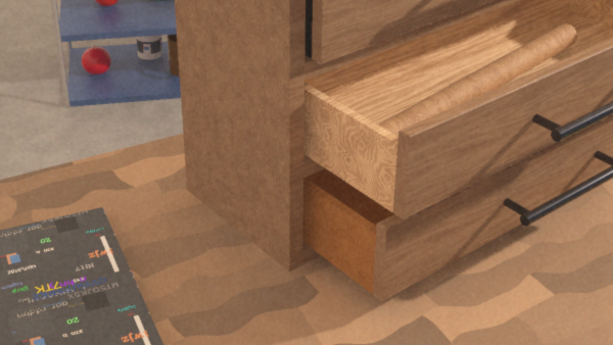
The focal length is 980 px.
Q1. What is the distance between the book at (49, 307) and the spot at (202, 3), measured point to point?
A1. Straight line: 0.30 m.

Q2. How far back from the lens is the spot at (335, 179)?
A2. 1.00 m from the camera.

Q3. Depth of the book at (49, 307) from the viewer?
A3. I'd estimate 0.84 m.

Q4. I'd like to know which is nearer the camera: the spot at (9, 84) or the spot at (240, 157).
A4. The spot at (240, 157) is closer to the camera.

